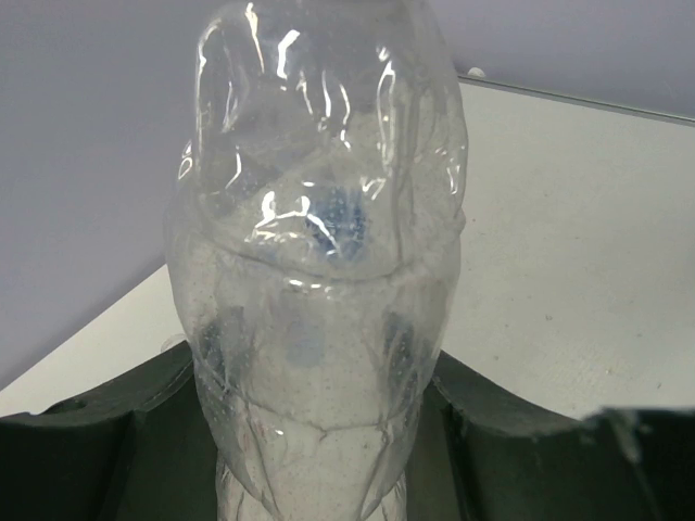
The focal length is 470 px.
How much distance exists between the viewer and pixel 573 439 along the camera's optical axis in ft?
0.136

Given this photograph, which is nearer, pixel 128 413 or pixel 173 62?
pixel 128 413

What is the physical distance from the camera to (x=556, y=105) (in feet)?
2.612

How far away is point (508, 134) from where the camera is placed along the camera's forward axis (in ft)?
2.540

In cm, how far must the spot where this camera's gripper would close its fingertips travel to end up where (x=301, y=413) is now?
8.3

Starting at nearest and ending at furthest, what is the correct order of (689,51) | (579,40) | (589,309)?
(589,309) < (689,51) < (579,40)

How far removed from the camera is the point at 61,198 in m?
0.616

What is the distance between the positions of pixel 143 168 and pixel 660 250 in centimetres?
68.8

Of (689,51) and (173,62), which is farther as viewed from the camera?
(689,51)

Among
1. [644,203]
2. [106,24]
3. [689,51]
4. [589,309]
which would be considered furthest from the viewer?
[689,51]

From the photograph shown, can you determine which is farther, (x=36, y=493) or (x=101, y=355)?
(x=101, y=355)

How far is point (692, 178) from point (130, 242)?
793 millimetres

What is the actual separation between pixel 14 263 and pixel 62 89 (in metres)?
0.237

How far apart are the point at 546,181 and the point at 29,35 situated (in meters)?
0.680

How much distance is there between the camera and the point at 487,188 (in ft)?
2.288

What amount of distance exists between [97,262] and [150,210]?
0.110 m

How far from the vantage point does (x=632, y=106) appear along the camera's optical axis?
30.41 inches

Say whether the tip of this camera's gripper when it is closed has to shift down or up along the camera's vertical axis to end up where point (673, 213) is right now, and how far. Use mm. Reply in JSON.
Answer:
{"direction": "up", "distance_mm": 77}

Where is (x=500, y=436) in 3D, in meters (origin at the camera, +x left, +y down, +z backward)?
(-0.016, 0.019, -0.050)

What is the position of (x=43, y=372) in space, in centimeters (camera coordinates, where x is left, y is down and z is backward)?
(43.3, 16.0, -64.9)

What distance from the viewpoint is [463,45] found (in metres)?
0.967

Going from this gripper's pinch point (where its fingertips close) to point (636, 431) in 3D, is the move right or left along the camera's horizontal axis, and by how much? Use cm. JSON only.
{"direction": "right", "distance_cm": 3.1}

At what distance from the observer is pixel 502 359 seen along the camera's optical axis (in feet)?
1.669

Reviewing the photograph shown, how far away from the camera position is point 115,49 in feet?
1.933

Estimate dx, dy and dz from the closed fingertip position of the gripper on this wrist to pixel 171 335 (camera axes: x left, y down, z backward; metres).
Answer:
(0.236, 0.086, -0.494)

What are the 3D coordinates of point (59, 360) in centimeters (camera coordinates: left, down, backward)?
(41.6, 14.5, -65.8)
